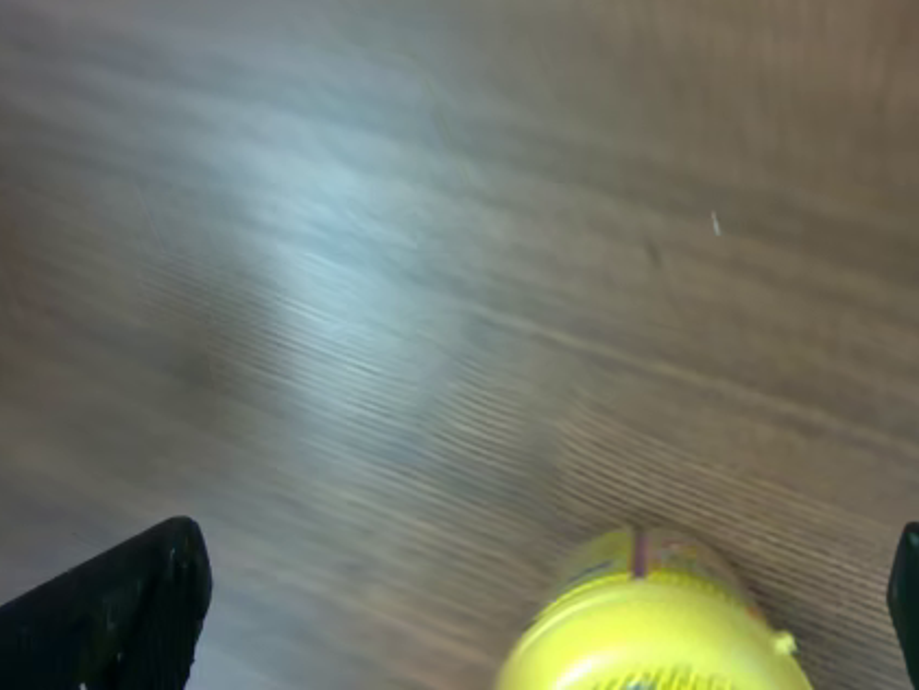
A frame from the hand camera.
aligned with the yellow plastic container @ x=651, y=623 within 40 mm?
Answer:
yes
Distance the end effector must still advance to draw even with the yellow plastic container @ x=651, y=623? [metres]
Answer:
0.008 m
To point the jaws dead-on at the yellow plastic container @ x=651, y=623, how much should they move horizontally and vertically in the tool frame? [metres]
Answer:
0.016 m right, 0.022 m down
